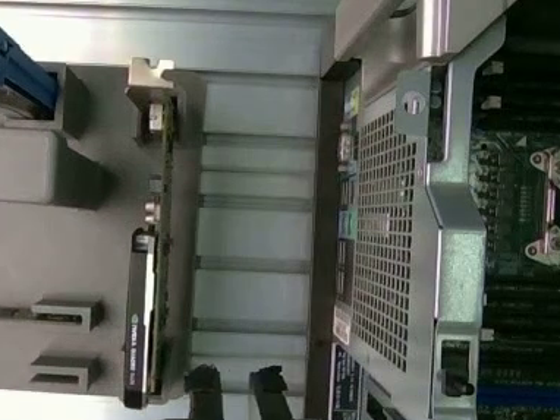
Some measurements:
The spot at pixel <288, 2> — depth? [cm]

Approximately 37.3 cm

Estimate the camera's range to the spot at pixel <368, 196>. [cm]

Approximately 29.9 cm

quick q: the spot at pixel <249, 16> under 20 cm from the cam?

No

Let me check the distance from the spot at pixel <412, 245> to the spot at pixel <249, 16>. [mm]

Approximately 207 mm

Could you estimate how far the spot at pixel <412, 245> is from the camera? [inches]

Approximately 9.2 in

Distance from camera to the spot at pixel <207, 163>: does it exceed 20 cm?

Yes

